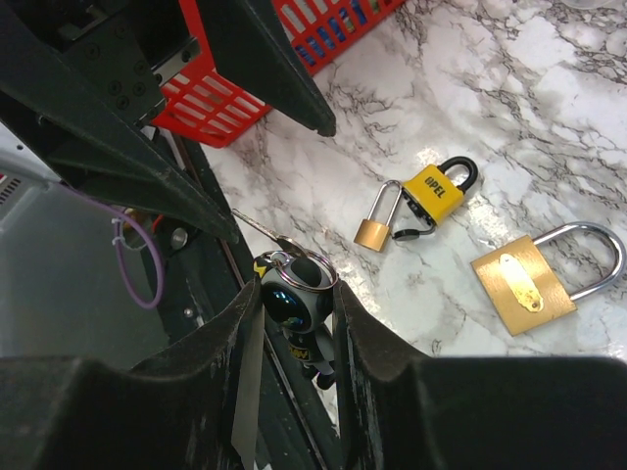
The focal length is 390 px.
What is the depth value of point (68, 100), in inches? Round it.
Its depth is about 5 inches.
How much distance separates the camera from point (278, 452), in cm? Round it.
38 centimetres, roughly.
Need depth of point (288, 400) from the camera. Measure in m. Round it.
That's 0.39 metres.
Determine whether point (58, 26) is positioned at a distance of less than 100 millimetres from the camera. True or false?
false
